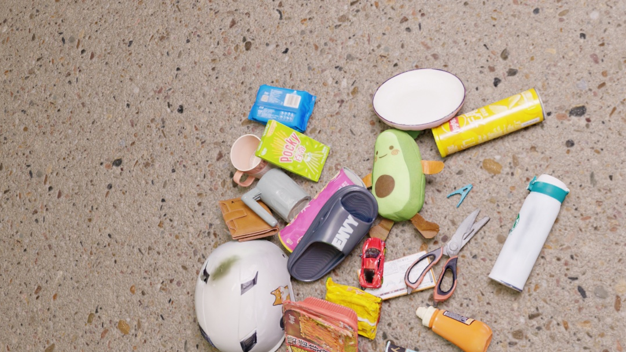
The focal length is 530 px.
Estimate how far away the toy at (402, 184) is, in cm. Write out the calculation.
Edges: (386, 129), (385, 239)
Physical size across the view ≈ 22.8 cm
Apparent size = sqrt((386 - 385)^2 + (239 - 129)^2) = 110 px
Distance = focal length * physical size / apparent size = 530 * 22.8 / 110 = 109.9 cm
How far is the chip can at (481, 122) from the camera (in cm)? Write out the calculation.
Edges: (435, 141), (542, 103)
Physical size across the view ≈ 22.9 cm
Apparent size = sqrt((542 - 435)^2 + (141 - 103)^2) = 114 px
Distance = focal length * physical size / apparent size = 530 * 22.9 / 114 = 106.5 cm
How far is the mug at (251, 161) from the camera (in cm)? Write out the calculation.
Edges: (238, 137), (259, 179)
Physical size across the view ≈ 10.7 cm
Apparent size = sqrt((259 - 238)^2 + (179 - 137)^2) = 47 px
Distance = focal length * physical size / apparent size = 530 * 10.7 / 47 = 120.7 cm
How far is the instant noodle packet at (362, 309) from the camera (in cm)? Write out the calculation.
Edges: (325, 296), (379, 319)
Physical size across the view ≈ 12.1 cm
Apparent size = sqrt((379 - 325)^2 + (319 - 296)^2) = 59 px
Distance = focal length * physical size / apparent size = 530 * 12.1 / 59 = 108.7 cm
